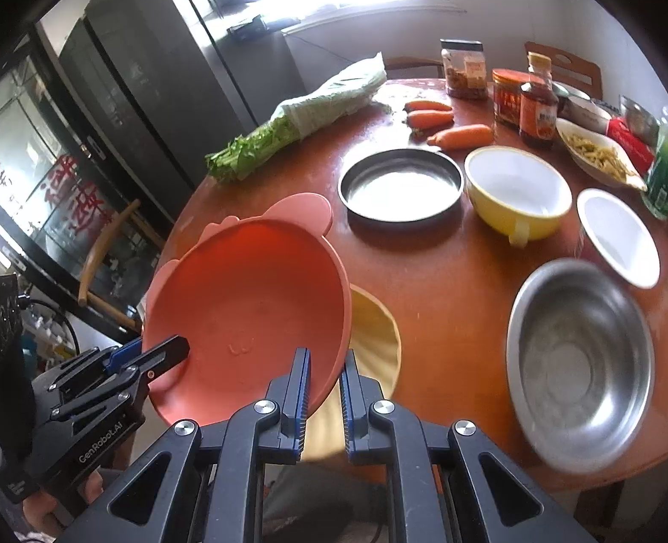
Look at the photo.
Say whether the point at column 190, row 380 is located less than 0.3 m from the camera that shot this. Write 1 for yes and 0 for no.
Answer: 1
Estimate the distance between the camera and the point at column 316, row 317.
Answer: roughly 0.136 m
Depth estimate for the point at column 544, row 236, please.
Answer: roughly 0.178 m
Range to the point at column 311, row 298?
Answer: roughly 0.142 m
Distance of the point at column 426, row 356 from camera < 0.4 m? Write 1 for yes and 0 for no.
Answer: 1
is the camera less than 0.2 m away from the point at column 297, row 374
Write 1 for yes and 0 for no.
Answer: 1
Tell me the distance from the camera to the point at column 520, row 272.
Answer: roughly 0.187 m
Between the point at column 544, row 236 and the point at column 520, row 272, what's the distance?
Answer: roughly 0.043 m
